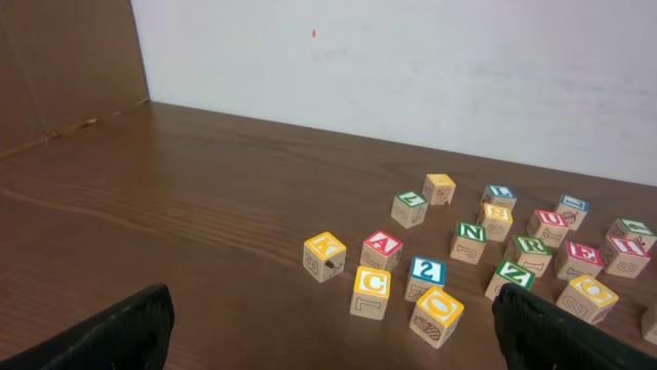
<question>sideways move needed to align with the yellow-faced cube at (438, 189)? [meters]</question>
<answer>0.140 right</answer>
<question>How far in front of the end effector tip, along its axis, is the block at (438, 308)? [meters] Number only.</question>
<answer>0.124</answer>
<question>Should the hand be moved left or right to match up with the block at (438, 308)?</question>
<answer>right</answer>
